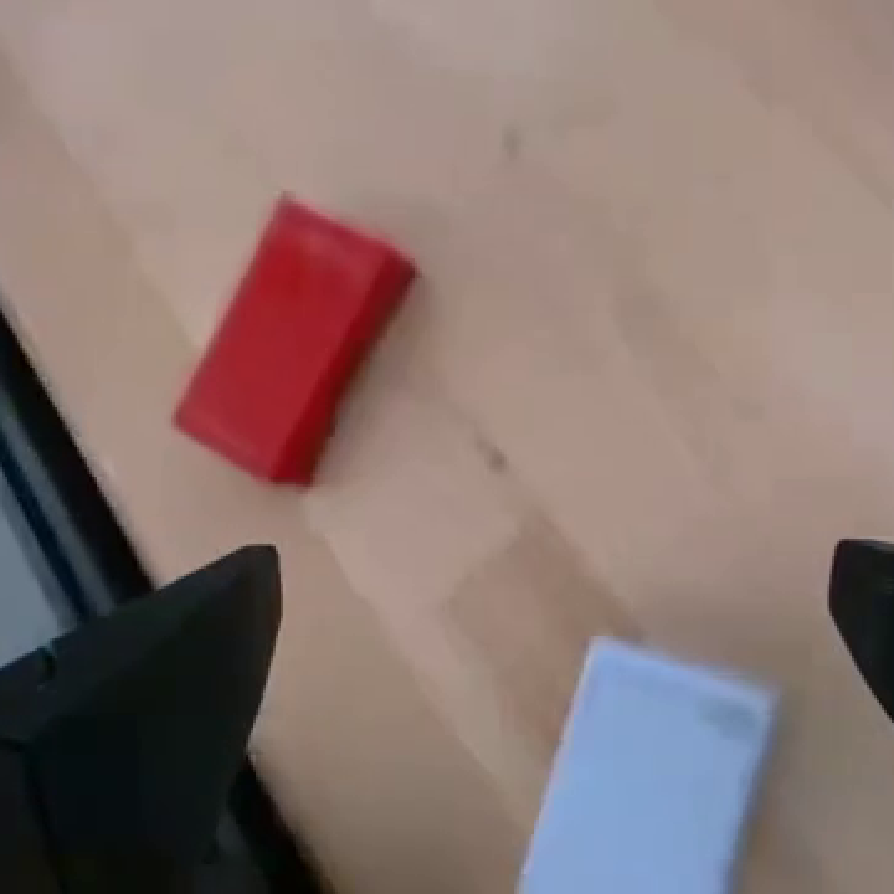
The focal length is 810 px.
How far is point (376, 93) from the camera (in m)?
0.212
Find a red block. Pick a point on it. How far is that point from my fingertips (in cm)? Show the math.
Where the fingertips would meet: at (569, 583), depth ≈ 10.9 cm
Red block: at (326, 281), depth ≈ 18.8 cm
Forward = object depth - fingertip depth = 18.8 - 10.9 = 7.9 cm
Right of the fingertips ≈ -4.8 cm
Down from the fingertips ≈ -5.6 cm
Total distance = √(forward² + right² + down²) = √(7.9² + (-4.8)² + (-5.6)²) = 10.8 cm
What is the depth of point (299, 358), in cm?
18.7
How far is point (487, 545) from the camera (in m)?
0.182
